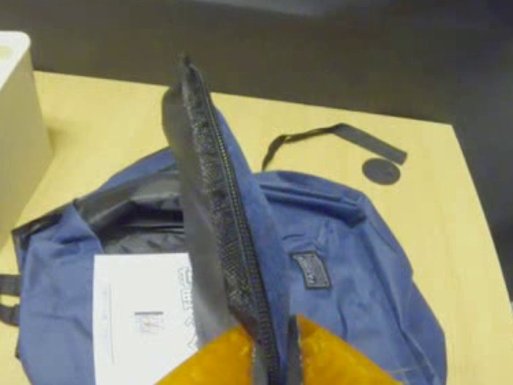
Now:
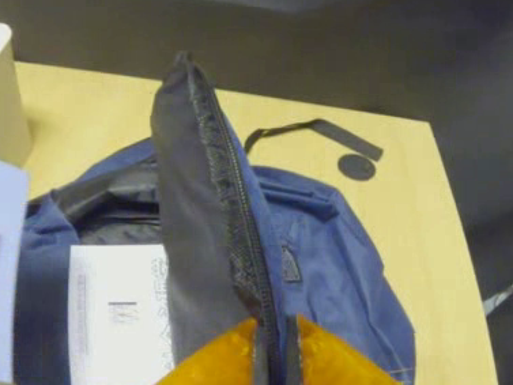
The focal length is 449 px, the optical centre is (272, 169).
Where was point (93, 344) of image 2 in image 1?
[118, 354]
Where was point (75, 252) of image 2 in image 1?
[99, 261]
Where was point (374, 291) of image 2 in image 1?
[404, 296]
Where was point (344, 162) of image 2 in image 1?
[369, 166]
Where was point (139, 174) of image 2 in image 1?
[162, 182]
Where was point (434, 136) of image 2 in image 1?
[458, 138]
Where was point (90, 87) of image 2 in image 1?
[111, 96]
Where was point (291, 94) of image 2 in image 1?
[313, 99]
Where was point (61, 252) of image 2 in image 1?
[85, 262]
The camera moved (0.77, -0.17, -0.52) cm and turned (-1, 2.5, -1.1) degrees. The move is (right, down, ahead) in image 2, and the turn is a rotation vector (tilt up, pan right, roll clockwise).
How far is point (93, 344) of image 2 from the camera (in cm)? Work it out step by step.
In image 1: (118, 354)
Lens distortion: too large to triangulate
Depth ≈ 35.4 cm
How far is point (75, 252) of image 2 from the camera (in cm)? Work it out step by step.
In image 1: (99, 261)
Lens distortion: too large to triangulate
Depth ≈ 42.2 cm
